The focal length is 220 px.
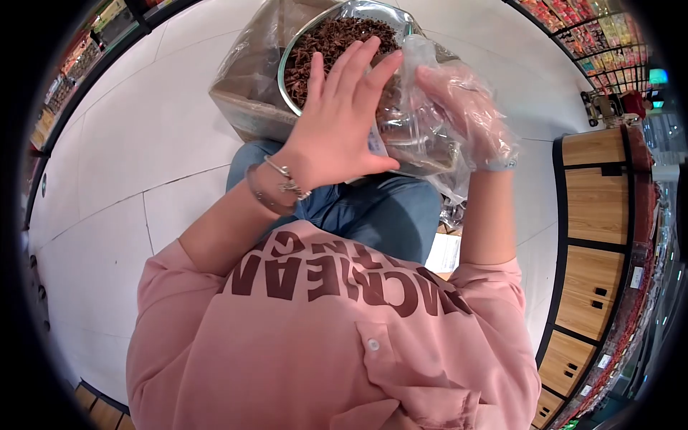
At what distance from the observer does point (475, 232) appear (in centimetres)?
25.8

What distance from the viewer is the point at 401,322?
0.178 metres

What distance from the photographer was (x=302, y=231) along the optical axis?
1.092 feet

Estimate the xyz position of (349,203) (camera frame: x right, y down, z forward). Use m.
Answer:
(-0.022, -0.026, 0.565)

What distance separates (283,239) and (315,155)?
0.140 metres

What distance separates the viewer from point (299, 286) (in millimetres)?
182

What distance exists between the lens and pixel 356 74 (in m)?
0.163

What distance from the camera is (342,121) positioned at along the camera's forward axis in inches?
6.98

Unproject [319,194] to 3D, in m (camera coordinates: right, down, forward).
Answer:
(-0.096, -0.046, 0.539)

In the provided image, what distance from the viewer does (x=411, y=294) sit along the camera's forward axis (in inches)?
8.52

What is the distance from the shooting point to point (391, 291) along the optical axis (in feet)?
0.725

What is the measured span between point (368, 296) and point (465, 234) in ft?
0.551

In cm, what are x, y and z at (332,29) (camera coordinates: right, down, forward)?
(-5.5, -39.8, 35.2)

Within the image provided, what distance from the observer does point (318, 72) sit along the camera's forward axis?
0.598ft

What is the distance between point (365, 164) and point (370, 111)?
0.179 feet
